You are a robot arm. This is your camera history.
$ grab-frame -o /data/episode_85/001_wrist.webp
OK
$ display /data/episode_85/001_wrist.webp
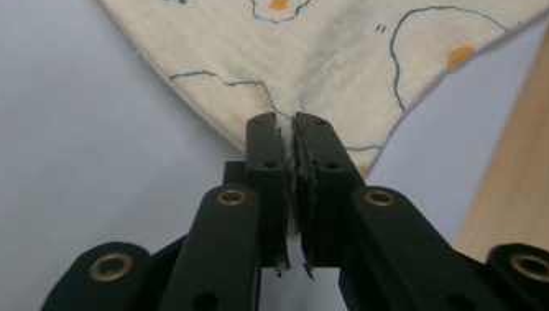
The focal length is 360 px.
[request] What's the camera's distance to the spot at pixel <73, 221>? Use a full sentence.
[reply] Seen from the camera, the spot at pixel <73, 221> lies at a depth of 0.108 m.
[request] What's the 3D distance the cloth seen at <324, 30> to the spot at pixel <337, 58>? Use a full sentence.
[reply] A string stretched from the cloth seen at <324, 30> to the spot at pixel <337, 58> would measure 0.014 m.
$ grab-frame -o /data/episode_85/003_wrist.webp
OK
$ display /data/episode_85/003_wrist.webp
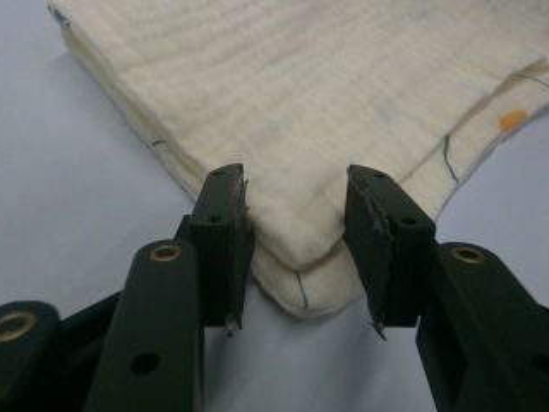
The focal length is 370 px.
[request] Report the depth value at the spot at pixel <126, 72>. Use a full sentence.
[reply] The distance from the camera to the spot at pixel <126, 72> comes out to 0.124 m.
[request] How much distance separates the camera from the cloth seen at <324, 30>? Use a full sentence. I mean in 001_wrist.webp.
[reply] In camera coordinates, the cloth seen at <324, 30> has a depth of 0.154 m.
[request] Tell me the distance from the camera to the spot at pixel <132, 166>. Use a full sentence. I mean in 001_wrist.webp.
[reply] From the look of it, the spot at pixel <132, 166> is 0.118 m from the camera.
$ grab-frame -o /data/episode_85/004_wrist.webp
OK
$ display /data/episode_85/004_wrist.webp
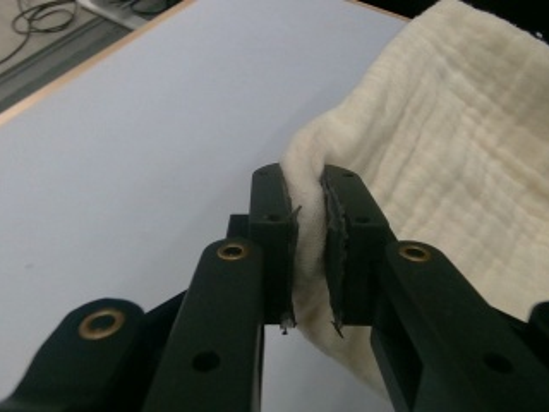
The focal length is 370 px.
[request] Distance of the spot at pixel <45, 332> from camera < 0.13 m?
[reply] No
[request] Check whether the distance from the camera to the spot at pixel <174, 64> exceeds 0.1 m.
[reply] Yes
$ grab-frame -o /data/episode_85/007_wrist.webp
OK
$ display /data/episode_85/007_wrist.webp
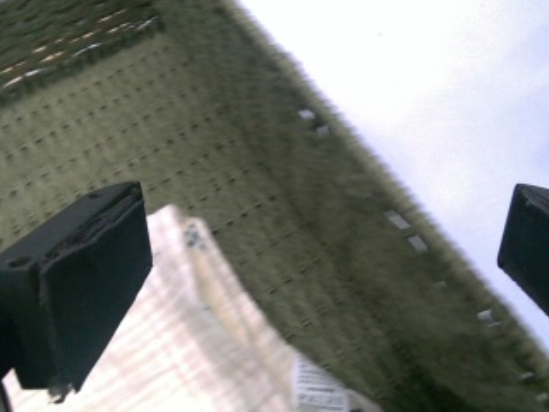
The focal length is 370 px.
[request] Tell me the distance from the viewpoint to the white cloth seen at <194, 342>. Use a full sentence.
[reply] The distance from the camera to the white cloth seen at <194, 342> comes out to 0.189 m.
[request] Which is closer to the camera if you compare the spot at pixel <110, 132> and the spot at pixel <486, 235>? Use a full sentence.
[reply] Looking at the spot at pixel <110, 132> and the spot at pixel <486, 235>, the camera sits closer to the spot at pixel <486, 235>.
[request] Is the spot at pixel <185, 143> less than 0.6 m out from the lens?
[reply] Yes
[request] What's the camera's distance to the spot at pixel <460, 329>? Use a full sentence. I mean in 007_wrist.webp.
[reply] The distance from the camera to the spot at pixel <460, 329> comes out to 0.123 m.
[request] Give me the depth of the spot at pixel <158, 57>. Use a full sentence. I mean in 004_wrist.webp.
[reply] The spot at pixel <158, 57> sits 0.334 m from the camera.
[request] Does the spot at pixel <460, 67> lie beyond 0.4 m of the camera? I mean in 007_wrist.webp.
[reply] No
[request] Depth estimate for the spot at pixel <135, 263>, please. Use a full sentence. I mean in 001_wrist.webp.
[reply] The photo places the spot at pixel <135, 263> at a depth of 0.059 m.
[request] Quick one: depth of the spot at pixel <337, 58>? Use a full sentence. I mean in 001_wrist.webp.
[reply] The camera is separated from the spot at pixel <337, 58> by 0.153 m.
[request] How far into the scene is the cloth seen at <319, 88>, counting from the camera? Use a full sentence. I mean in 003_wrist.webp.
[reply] The distance between the lens and the cloth seen at <319, 88> is 0.146 m.
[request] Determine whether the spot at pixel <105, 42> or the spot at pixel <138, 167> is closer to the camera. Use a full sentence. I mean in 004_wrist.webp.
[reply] The spot at pixel <105, 42> and the spot at pixel <138, 167> differ in depth, and the closer of them is the spot at pixel <138, 167>.
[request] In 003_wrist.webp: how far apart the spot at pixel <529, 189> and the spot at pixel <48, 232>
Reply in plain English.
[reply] Straight-line distance, the spot at pixel <529, 189> to the spot at pixel <48, 232>: 0.174 m.
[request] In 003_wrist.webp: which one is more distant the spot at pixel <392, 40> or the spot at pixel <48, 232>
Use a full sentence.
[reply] Looking at the spot at pixel <392, 40> and the spot at pixel <48, 232>, the one further back is the spot at pixel <392, 40>.
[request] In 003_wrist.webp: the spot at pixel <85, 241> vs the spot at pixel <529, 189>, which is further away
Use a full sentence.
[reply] Of the spot at pixel <85, 241> and the spot at pixel <529, 189>, the more remote from the camera is the spot at pixel <529, 189>.
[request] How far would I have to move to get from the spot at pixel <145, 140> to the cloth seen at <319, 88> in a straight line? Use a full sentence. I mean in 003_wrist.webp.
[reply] The vector from the spot at pixel <145, 140> to the cloth seen at <319, 88> has a length of 0.069 m.
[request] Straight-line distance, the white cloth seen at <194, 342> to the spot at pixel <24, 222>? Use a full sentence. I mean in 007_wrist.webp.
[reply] distance from the white cloth seen at <194, 342> to the spot at pixel <24, 222> is roughly 0.146 m
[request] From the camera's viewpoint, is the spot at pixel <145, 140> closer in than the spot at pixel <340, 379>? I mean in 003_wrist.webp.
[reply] No
